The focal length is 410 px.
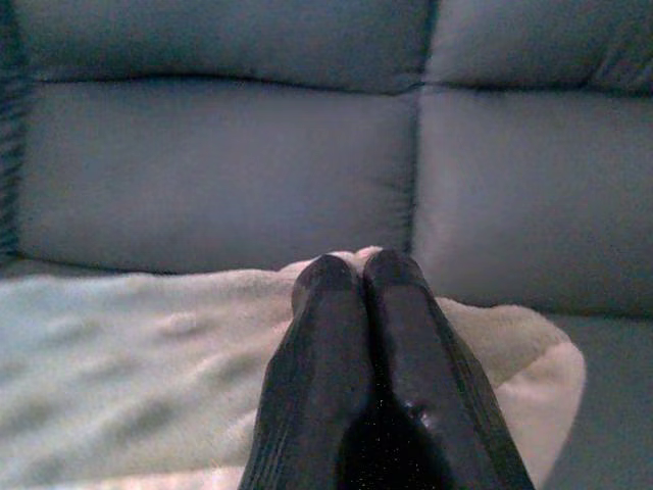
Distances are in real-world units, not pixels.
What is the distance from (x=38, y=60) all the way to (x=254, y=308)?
0.603 m

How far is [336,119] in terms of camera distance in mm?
501

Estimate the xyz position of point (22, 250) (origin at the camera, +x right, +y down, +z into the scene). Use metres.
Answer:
(-0.400, 0.014, 0.540)

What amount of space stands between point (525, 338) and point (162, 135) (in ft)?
1.656

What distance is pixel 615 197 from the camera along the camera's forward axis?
45.9 cm

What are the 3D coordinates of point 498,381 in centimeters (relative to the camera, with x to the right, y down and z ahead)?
(3.8, 3.1, 9.0)

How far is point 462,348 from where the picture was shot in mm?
65

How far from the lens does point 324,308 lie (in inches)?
2.69

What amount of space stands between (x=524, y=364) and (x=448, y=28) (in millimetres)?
471

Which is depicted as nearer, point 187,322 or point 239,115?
point 187,322

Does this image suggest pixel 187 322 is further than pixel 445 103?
No

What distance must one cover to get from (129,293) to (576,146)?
0.503 metres

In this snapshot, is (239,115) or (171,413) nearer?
(171,413)

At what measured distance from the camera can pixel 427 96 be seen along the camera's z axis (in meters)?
0.503

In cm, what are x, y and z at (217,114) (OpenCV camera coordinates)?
(-13.4, -15.4, 50.7)

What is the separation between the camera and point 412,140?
50.5 cm

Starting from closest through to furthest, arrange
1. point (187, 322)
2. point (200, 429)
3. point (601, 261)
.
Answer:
point (200, 429) → point (187, 322) → point (601, 261)

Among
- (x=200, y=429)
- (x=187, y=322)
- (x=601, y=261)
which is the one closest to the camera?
(x=200, y=429)

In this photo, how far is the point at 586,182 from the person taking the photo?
0.462 m

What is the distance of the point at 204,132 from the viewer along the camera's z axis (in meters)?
0.504

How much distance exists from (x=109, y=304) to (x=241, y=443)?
0.189 feet

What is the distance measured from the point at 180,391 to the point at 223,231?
0.413 m

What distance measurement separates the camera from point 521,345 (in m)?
0.096
